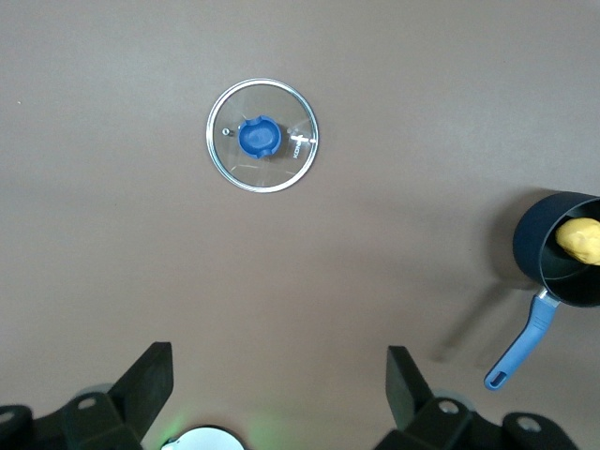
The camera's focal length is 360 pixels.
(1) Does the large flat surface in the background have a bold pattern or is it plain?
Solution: It is plain, with a smooth greyish-beige look and no bold pattern.
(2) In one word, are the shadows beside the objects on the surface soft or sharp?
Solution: Soft
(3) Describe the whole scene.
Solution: A clear round lid with a blue knob lies on a plain greyish-beige surface. On the right, partly cut off by the edge of the photo, is a dark blue pot with a blue handle and a yellow object inside. Black gripper parts show at the bottom corners, with a pale rounded object between them at the bottom edge.
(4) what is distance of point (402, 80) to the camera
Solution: 54.6 cm
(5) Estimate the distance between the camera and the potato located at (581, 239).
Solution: 52.8 cm
